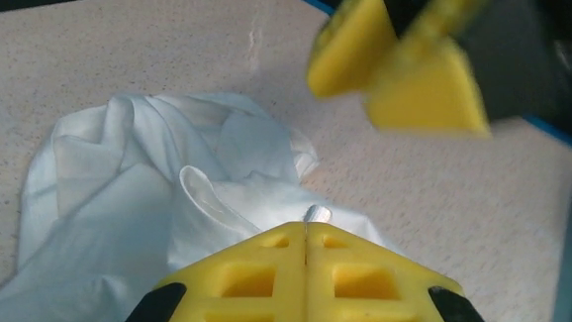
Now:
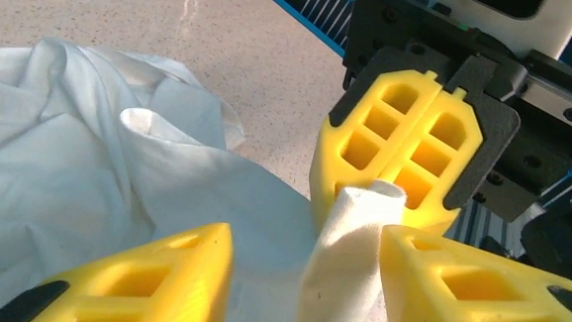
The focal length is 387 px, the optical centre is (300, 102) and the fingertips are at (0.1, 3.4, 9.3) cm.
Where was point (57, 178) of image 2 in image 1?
[135, 227]
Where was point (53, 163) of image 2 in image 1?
[131, 212]
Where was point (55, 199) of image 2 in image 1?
[135, 248]
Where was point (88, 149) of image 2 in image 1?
[161, 194]
